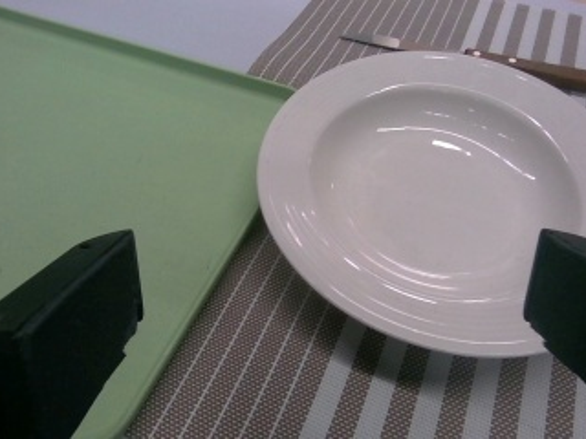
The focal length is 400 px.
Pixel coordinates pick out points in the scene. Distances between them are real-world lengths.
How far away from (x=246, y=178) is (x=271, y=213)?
0.06 meters

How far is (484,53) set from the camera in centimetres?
32.1

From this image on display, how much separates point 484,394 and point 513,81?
0.660 feet

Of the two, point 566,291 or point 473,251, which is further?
point 473,251

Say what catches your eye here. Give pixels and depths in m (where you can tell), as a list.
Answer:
- plate (456, 196): 0.247 m
- knife (493, 59)

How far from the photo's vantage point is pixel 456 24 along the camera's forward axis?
0.36 metres

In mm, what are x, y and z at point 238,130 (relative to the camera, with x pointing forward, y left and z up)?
(293, 40, 65)

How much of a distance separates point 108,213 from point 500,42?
0.35 metres

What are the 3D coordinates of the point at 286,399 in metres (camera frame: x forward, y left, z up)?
(0.194, 0.003, -0.088)

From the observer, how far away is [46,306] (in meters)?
0.06

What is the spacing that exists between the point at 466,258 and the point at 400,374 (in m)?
0.07

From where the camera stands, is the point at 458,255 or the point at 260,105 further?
the point at 260,105

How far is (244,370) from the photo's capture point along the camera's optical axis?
20.2cm

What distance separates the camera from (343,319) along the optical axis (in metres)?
0.22

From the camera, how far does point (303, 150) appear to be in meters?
0.24

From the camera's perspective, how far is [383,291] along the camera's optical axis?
0.20 m

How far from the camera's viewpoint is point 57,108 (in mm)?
311

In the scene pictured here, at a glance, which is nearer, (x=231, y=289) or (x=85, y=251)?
(x=85, y=251)
